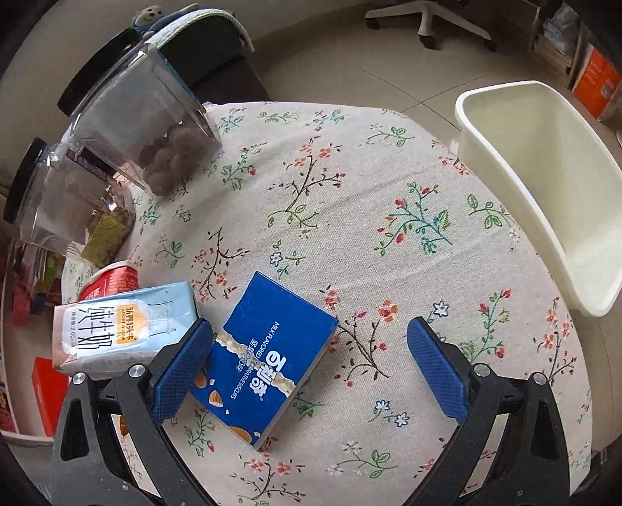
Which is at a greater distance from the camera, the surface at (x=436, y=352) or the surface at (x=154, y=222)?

the surface at (x=154, y=222)

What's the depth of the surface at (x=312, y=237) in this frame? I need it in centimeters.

14.8 cm

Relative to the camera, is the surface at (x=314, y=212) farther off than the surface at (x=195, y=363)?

yes

